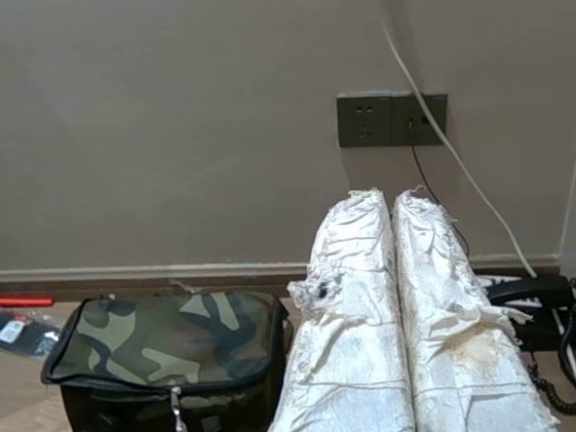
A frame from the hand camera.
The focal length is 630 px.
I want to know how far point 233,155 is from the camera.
Somewhere near 107.2 cm.
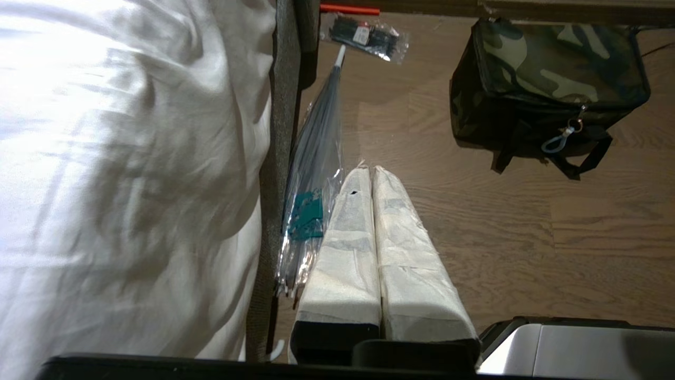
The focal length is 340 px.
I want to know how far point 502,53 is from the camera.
Somewhere near 66.0 cm.
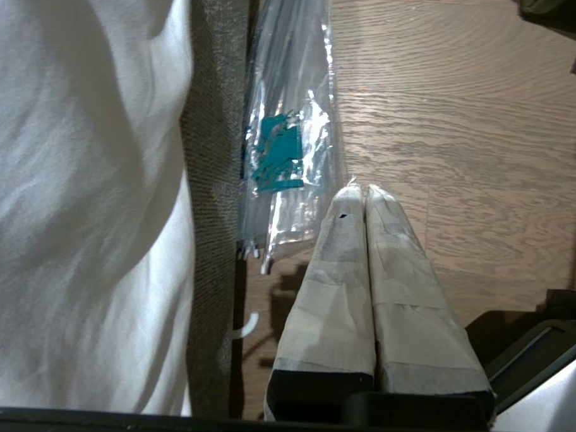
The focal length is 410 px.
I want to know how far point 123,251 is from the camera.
Somewhere near 22.9 cm.
